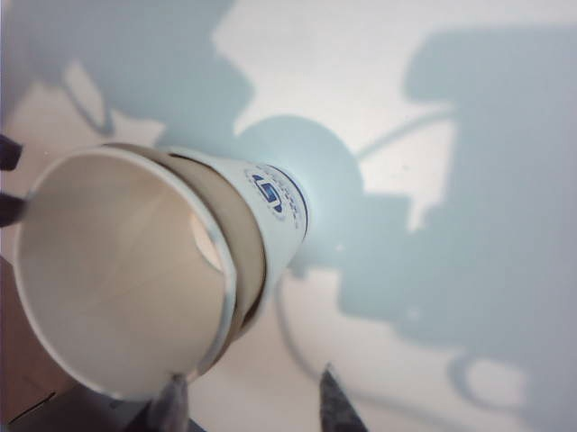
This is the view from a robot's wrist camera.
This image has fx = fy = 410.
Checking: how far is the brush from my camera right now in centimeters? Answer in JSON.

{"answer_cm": null}

What is the depth value of the surface at <145, 320> in centimeters? Answer in JSON.

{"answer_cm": 15.1}

